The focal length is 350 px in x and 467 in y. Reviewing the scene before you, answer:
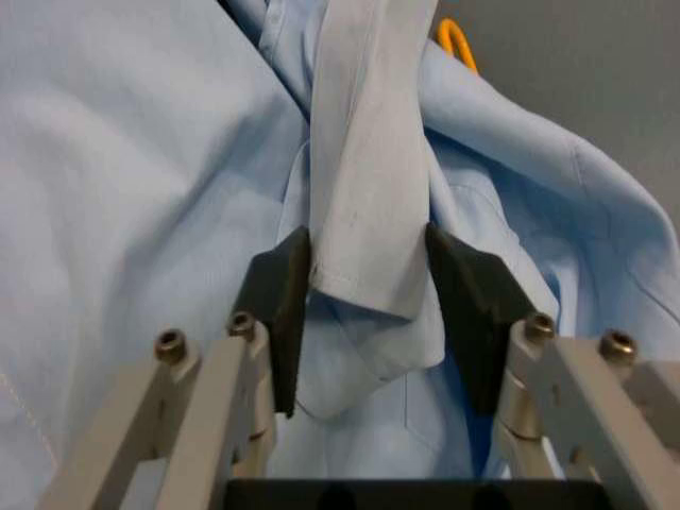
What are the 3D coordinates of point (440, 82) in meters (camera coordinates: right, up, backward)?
(0.044, 0.056, -0.146)

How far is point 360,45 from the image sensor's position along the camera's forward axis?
0.436 ft

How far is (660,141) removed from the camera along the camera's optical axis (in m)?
0.436

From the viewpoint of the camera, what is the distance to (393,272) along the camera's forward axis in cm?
13.6

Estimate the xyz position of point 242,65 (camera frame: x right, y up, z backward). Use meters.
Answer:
(-0.034, 0.053, -0.126)

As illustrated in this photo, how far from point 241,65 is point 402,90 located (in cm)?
6.1

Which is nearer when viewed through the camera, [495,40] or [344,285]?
[344,285]

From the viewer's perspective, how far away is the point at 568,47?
419 mm

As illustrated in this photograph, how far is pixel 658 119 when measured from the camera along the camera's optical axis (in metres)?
0.428

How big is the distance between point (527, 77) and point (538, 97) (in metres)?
0.026

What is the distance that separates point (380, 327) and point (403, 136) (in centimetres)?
5.8

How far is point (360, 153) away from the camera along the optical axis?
0.129m

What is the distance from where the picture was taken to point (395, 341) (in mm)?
143

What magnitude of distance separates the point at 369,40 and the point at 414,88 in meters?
0.023

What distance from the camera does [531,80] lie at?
1.468ft

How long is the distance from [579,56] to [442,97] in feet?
1.304

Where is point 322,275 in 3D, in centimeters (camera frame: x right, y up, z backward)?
(-0.5, -0.5, -12.7)

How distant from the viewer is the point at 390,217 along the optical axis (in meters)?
0.133
